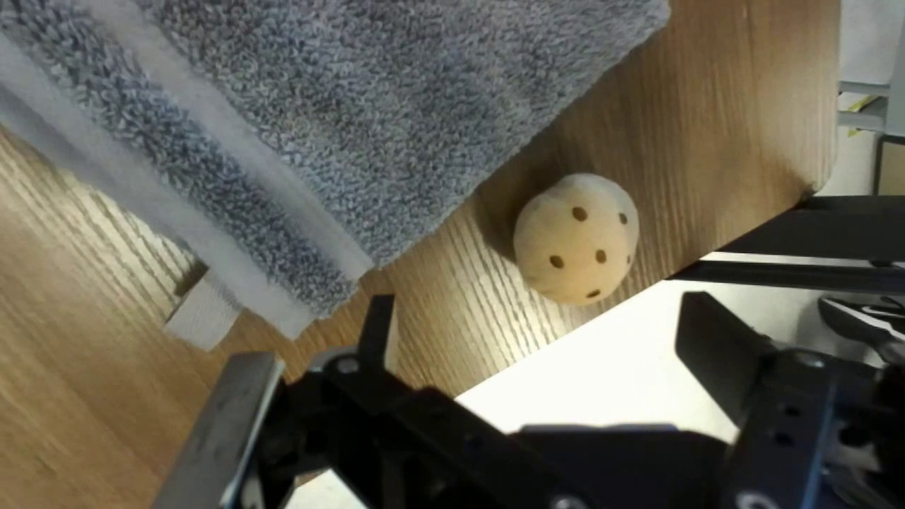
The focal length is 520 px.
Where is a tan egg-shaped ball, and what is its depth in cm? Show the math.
Pixel: (576, 227)
Endpoints: (555, 301), (597, 175)
Size in the image = √((597 - 555)² + (301 - 175)²) = 133 px
True size ≈ 5.0 cm
Distance = focal length · true size / size in the image = 520 · 5.0 / 133 = 19.5 cm
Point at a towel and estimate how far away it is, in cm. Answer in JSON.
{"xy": [290, 126], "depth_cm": 15.4}
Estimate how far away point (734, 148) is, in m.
0.241
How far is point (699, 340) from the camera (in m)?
0.149
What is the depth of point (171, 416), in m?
0.200
